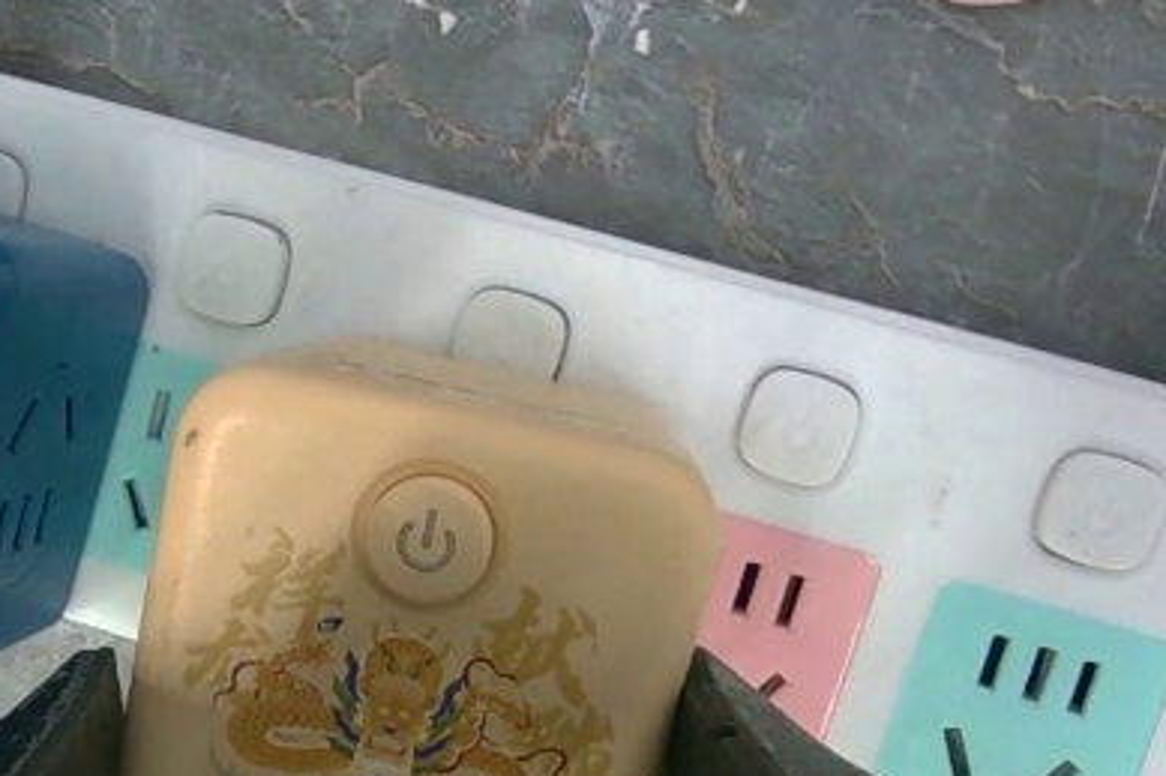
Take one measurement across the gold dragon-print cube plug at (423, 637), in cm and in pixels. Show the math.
Actual span ≈ 5.4 cm
Edge pixels: (154, 565), (672, 705)
Span in the image = √((672 − 154)² + (705 − 565)²) = 537 px
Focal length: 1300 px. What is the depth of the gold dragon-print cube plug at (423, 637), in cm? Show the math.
Distance = focal length × actual span / span in the image = 1300 × 5.4 / 537 = 13.1 cm
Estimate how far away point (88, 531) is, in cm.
19.5
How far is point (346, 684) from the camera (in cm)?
13.0
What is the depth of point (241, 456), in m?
0.127
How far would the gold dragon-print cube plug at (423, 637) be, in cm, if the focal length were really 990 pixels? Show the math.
Distance = focal length × actual span / span in the image = 990 × 5.4 / 537 = 10.0 cm
